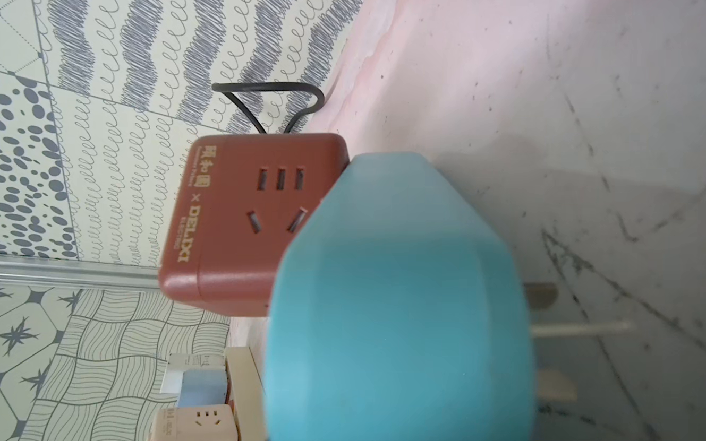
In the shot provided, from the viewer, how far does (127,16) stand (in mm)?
355

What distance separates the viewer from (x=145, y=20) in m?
0.361

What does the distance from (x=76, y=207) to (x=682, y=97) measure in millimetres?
719

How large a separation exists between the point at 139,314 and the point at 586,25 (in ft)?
2.656

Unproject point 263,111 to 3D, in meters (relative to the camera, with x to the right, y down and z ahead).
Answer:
(-0.115, -0.135, 0.466)

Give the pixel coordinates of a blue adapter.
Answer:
[399,314]

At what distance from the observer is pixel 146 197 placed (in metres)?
0.580

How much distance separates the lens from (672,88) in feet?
0.240

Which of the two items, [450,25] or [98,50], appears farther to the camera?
[98,50]

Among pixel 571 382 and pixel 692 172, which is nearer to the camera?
pixel 692 172

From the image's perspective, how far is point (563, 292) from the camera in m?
0.096

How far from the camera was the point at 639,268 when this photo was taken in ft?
0.259

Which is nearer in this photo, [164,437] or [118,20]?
[164,437]

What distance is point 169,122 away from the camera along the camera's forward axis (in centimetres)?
46.5

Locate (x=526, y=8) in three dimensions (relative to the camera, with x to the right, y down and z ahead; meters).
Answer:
(0.063, -0.072, 0.116)

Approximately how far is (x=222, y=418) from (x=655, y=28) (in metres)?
0.360

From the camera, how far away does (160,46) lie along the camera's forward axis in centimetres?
38.4

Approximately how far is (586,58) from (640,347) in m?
0.072

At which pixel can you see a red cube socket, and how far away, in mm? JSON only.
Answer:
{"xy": [235, 216], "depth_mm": 119}
